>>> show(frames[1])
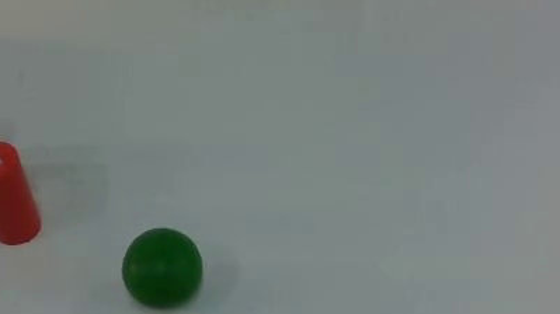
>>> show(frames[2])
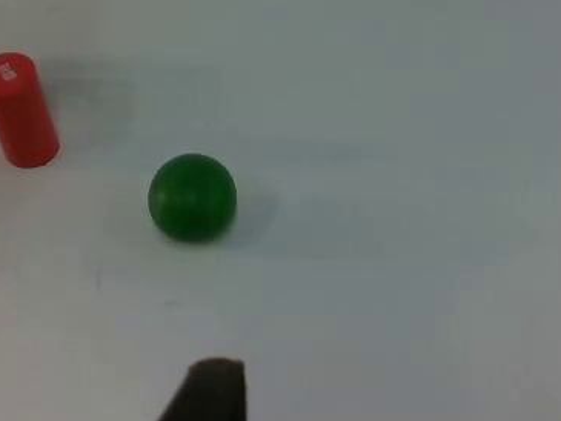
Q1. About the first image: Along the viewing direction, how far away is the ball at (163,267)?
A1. 44.8cm.

